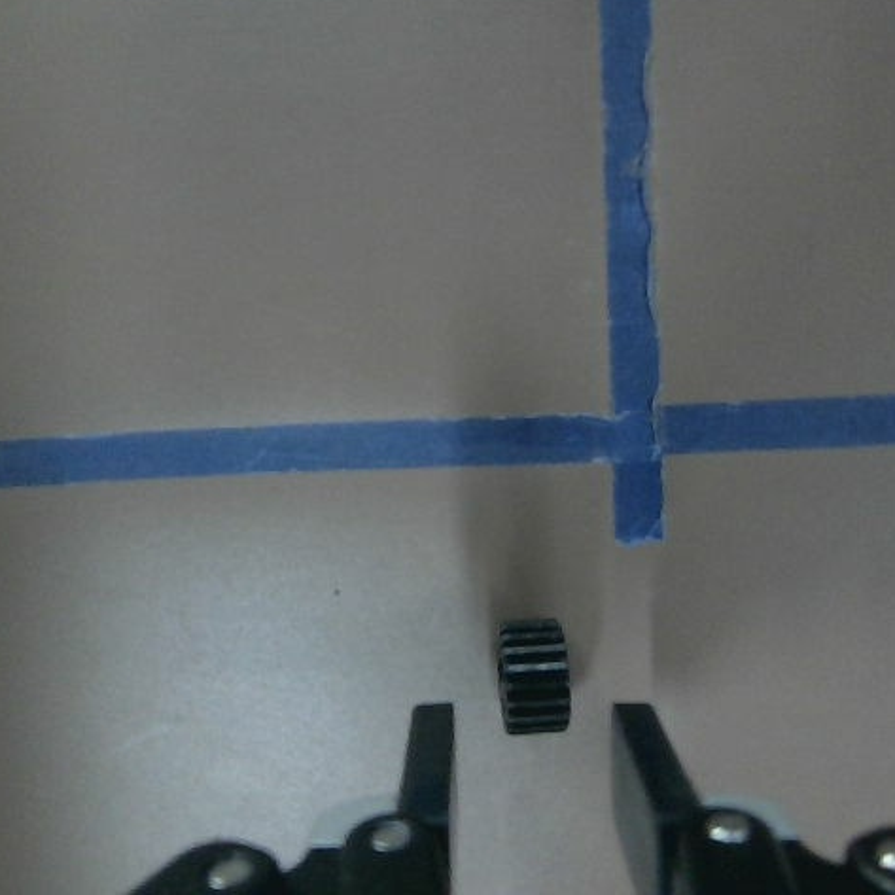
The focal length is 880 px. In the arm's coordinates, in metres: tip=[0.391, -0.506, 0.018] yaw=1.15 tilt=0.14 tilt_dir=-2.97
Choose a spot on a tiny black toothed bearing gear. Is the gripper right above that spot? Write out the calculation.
Tiny black toothed bearing gear: at (536, 672)
Where the gripper would land: (532, 740)
Gap right in the image ≈ 0.001 m
Gap up in the image ≈ 0.012 m
Image right, in the arm's axes = (cos(yaw), sin(yaw)) = (cos(1.15), sin(1.15)) = (0.408, 0.913)
Image up, in the arm's axes = (-sin(yaw), cos(yaw)) = (-0.913, 0.408)
Move = gap right × image right + gap up × image up = 0.001 × (0.408, 0.913) + 0.012 × (-0.913, 0.408) = (-0.011, 0.006) m
Target = tip + move = (0.391, -0.506) + (-0.011, 0.006) = (0.380, -0.500) m
Distance to move = √((-0.011)² + 0.006²) = 0.013 m
Lined up (within 0.02 m)? 0.013 < 0.02, so yes
